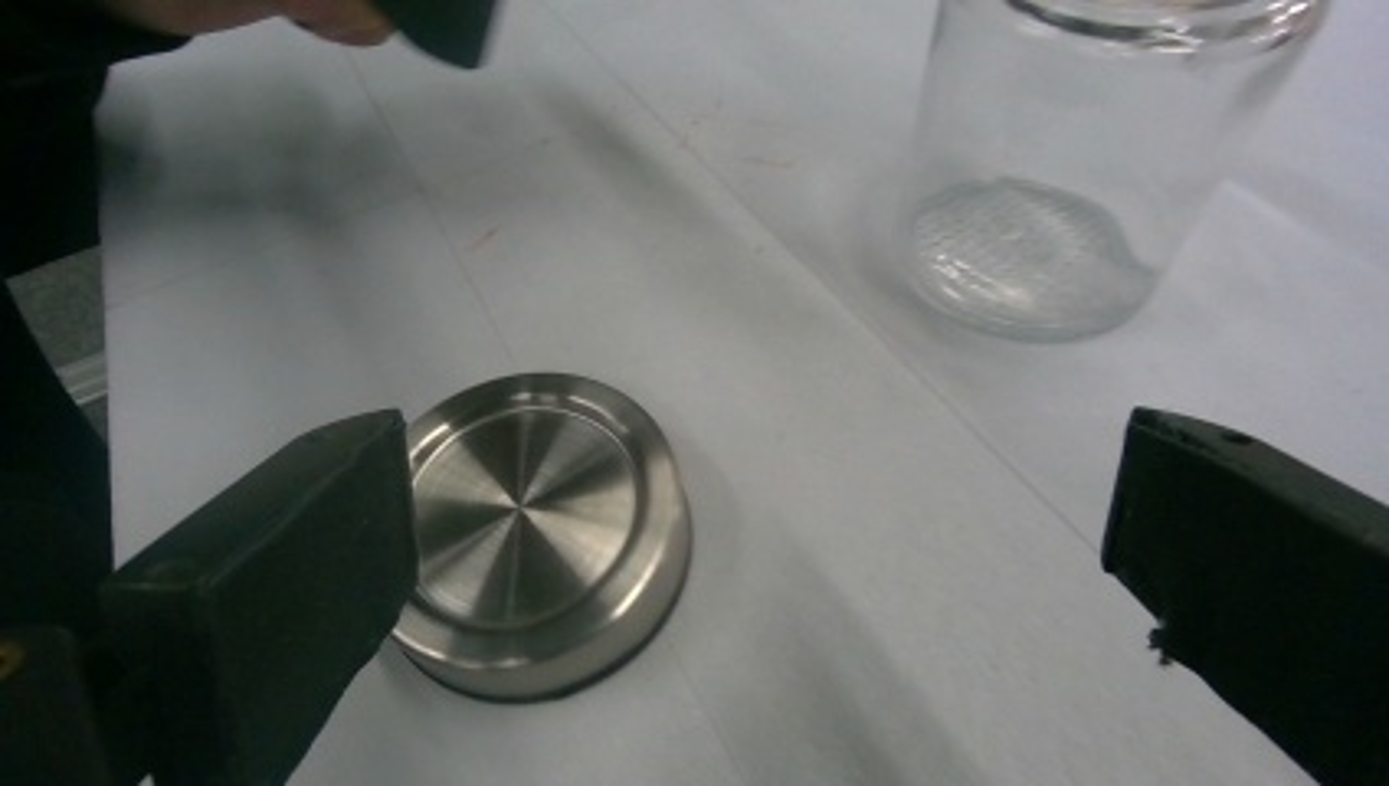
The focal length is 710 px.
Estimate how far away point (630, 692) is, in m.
0.147
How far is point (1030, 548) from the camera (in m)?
0.160
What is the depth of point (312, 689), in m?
0.066
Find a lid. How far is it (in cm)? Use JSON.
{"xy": [542, 528], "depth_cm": 15.0}
